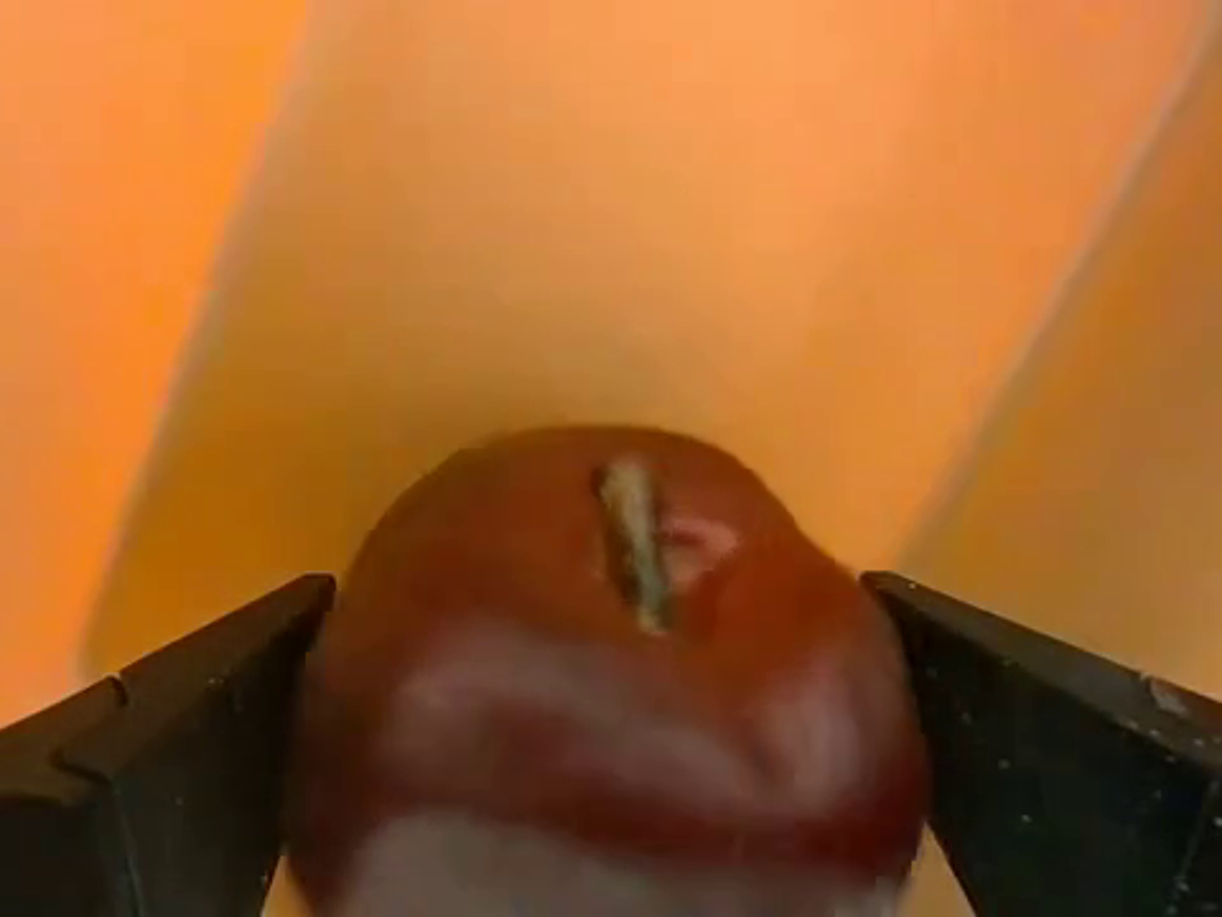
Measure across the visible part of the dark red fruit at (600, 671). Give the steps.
Actual size ≈ 6.0 cm
Endpoints: (306, 671), (905, 671)
Size in pixels = 905 - 306 = 599 px
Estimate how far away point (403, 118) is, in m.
0.095
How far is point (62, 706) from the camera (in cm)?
6.8
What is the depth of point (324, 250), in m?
0.098
